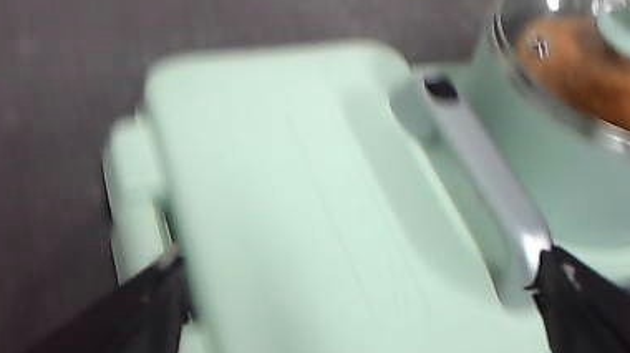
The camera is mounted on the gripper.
finger-to-lid @ (607, 50) gap (m): 0.33
